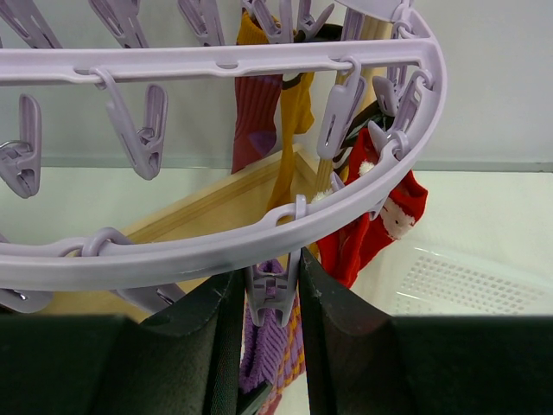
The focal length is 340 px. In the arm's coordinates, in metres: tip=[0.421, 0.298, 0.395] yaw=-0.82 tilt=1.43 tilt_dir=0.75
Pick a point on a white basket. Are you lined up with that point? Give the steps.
White basket: pixel (421, 278)
Going straight down, the gripper lands at: (270, 255)
Gap right in the picture ≈ 0.215 m
Gap up in the picture ≈ 0.112 m (as if seen from straight overhead; perspective puts the point's pixel below the landing spot)
Picture right, in the arm's axes = (cos(yaw), sin(yaw)) = (cos(-0.82), sin(-0.82)) = (0.682, -0.731)
Picture up, in the arm's axes = (-sin(yaw), cos(yaw)) = (0.731, 0.682)
Move = gap right * picture right + gap up * picture up = 0.215 * (0.682, -0.731) + 0.112 * (0.731, 0.682) = (0.229, -0.081) m
New position = tip + move = (0.421, 0.298) + (0.229, -0.081) = (0.650, 0.217) m
Distance to move = sqrt(0.229^2 + (-0.081)^2) = 0.243 m
Lined up (within 0.02 m)? 0.243 >= 0.02, so no
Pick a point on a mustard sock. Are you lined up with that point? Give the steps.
Mustard sock: pixel (296, 114)
Going straight down, the gripper lands at: (270, 255)
Gap right in the picture ≈ 0.030 m
Gap up in the picture ≈ 0.251 m
Picture right, in the arm's axes = (cos(yaw), sin(yaw)) = (cos(-0.82), sin(-0.82)) = (0.682, -0.731)
Picture up, in the arm's axes = (-sin(yaw), cos(yaw)) = (0.731, 0.682)
Move = gap right * picture right + gap up * picture up = 0.030 * (0.682, -0.731) + 0.251 * (0.731, 0.682) = (0.204, 0.149) m
New position = tip + move = (0.421, 0.298) + (0.204, 0.149) = (0.625, 0.447) m
Distance to move = sqrt(0.204^2 + 0.149^2) = 0.253 m
Lined up (within 0.02 m)? 0.253 >= 0.02, so no
